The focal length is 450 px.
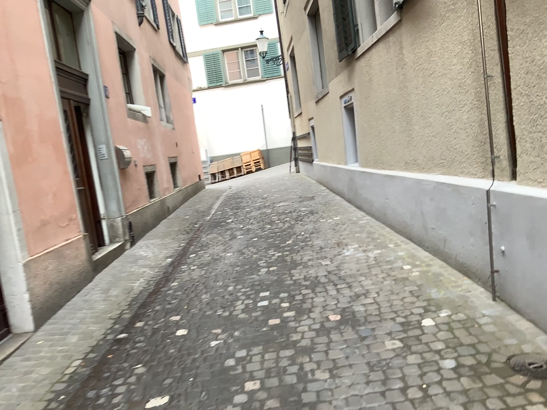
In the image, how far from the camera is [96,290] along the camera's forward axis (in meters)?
4.73

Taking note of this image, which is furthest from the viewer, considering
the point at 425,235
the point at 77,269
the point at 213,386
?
the point at 425,235

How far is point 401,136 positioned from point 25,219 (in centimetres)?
375

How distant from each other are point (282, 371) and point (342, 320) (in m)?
0.72

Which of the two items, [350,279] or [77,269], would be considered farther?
[77,269]

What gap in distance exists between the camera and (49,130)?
14.5 ft

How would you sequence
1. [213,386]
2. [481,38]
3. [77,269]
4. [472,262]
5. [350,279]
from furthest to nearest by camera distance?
[77,269] → [350,279] → [472,262] → [481,38] → [213,386]

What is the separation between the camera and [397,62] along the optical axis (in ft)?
15.0

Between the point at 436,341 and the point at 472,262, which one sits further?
the point at 472,262

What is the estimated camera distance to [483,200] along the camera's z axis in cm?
340

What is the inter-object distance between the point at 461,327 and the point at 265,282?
1926 mm

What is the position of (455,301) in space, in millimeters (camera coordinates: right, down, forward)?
(1336, 688, 3260)

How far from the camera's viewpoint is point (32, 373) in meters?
3.11

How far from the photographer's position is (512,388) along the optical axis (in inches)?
88.3

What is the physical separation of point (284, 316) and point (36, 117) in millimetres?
2975

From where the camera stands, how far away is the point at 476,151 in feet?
11.2

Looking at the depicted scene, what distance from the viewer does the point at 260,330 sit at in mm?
3311

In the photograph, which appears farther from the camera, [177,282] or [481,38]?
[177,282]

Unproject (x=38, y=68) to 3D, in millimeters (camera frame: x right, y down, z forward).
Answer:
(-2215, -1317, 4371)

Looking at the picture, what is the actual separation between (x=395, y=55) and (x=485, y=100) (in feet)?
5.28

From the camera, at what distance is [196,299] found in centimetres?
419

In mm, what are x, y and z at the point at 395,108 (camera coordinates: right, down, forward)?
(1356, -1032, 4871)

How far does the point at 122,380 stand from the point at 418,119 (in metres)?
3.44
